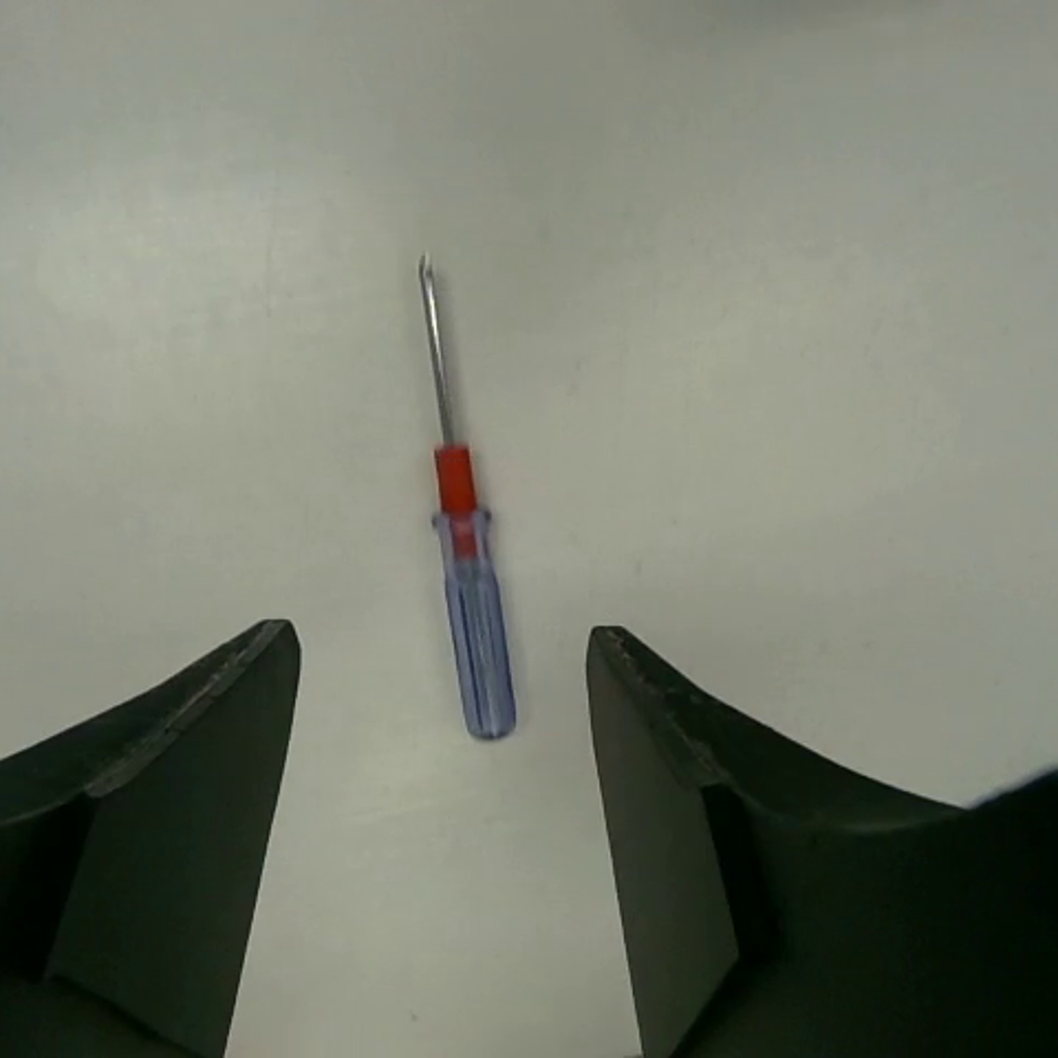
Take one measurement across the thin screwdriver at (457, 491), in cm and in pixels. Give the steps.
Real size ≈ 16.1 cm
Endpoints: (420, 264), (497, 736)
Size in the image = sqrt((497 - 420)^2 + (736 - 264)^2) = 478 px
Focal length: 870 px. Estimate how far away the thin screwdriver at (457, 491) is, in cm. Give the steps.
Depth = focal length * real size / size in the image = 870 * 16.1 / 478 = 29.3 cm
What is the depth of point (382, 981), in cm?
32.3
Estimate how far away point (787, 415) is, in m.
0.298
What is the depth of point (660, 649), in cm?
30.9
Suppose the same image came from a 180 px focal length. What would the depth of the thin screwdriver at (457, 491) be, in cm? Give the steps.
Depth = focal length * real size / size in the image = 180 * 16.1 / 478 = 6.1 cm
